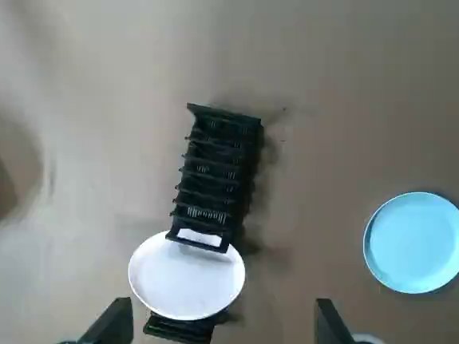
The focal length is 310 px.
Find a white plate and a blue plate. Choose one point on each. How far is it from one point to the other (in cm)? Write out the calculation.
White plate: pixel (186, 282), depth ≈ 49.5 cm
Blue plate: pixel (416, 245), depth ≈ 56.1 cm
Offset across the image ≈ 41.0 cm
Depth offset = 56.1 − 49.5 = 6.6 cm
Distance = √(offset across the image² + depth offset²) = √(41.0² + 6.6²) = 41.5 cm
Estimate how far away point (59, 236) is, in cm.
60.2
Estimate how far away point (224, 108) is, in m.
0.559
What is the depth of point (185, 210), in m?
0.543
